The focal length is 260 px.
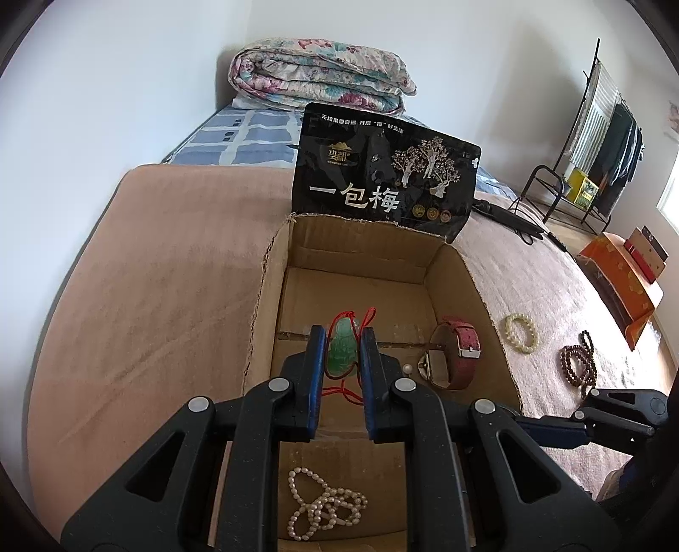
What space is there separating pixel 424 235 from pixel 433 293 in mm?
62

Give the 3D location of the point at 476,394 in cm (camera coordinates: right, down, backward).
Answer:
(10.8, 10.1, -17.0)

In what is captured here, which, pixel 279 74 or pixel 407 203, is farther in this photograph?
pixel 279 74

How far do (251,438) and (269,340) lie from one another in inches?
5.04

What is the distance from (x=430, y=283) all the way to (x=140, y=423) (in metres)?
0.299

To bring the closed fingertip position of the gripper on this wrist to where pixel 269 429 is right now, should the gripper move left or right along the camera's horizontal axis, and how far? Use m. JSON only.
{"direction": "left", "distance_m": 0.019}

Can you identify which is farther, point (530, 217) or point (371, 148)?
point (530, 217)

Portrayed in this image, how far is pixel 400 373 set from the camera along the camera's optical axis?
8.8 centimetres

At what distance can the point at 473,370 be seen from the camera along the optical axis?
16.4 centimetres

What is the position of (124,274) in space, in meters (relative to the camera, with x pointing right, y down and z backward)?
(-0.226, 0.008, -0.205)

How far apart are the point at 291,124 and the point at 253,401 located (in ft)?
2.649

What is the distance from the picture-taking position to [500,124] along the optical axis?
145.4 cm

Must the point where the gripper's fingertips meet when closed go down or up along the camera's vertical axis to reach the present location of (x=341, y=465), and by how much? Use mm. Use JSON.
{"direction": "down", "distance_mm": 97}

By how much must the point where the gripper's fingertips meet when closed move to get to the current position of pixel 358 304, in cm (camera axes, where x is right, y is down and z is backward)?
(1.7, 0.0, -11.4)

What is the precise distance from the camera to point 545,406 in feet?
0.621

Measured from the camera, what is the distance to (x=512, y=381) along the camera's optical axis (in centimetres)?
14.5

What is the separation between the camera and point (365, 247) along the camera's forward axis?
25.5 centimetres

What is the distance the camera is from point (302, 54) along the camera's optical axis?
27.27 inches

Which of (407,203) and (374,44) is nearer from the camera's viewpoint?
(407,203)

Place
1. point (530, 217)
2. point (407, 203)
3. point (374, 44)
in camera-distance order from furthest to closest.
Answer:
point (374, 44) → point (530, 217) → point (407, 203)

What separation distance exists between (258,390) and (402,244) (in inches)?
8.25

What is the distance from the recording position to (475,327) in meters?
0.196

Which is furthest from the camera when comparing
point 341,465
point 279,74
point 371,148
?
point 279,74

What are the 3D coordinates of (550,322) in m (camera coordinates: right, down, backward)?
(0.306, 0.080, -0.284)

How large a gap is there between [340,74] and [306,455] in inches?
42.48

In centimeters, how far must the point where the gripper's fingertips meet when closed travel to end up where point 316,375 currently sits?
4.6

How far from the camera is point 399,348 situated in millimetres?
218
